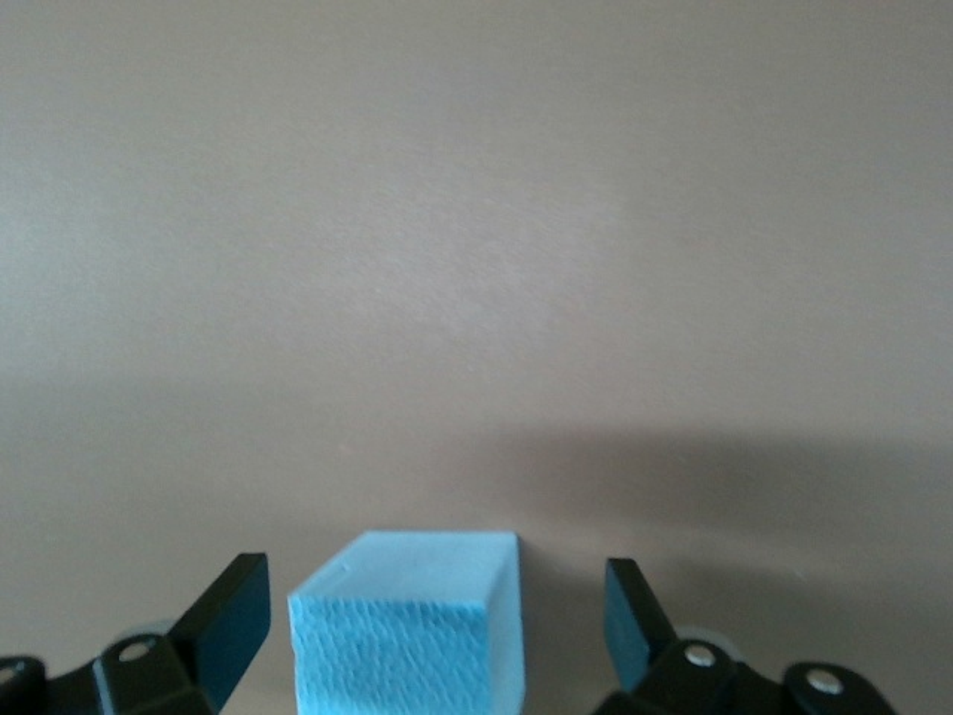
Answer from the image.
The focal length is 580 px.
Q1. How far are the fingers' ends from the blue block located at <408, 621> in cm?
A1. 1.7 centimetres.

